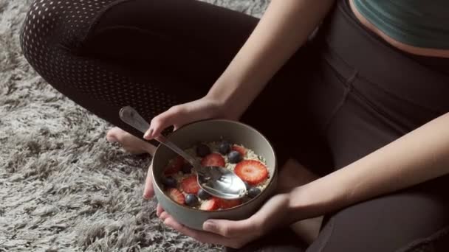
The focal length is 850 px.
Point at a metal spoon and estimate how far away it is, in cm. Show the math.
Pixel: (205, 174)
Opposite edges: (121, 110), (241, 197)
Apparent span = √((241 − 121)² + (197 − 110)²) = 148 px
Actual span ≈ 17.3 cm
Depth = focal length × actual span ÷ apparent span = 850 × 17.3 ÷ 148 = 99.4 cm
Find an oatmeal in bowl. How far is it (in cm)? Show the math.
Pixel: (219, 153)
Opposite edges: (154, 190), (274, 152)
Apparent span = √((274 − 154)² + (190 − 152)²) = 126 px
Actual span ≈ 14.9 cm
Depth = focal length × actual span ÷ apparent span = 850 × 14.9 ÷ 126 = 100.5 cm
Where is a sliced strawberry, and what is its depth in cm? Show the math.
Pixel: (252, 172)
Opposite edges: (235, 168), (267, 175)
Apparent span = √((267 − 235)² + (175 − 168)²) = 33 px
Actual span ≈ 3.9 cm
Depth = focal length × actual span ÷ apparent span = 850 × 3.9 ÷ 33 = 100.5 cm
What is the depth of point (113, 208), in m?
1.211
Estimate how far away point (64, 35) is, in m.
1.106
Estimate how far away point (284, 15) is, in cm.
107.1
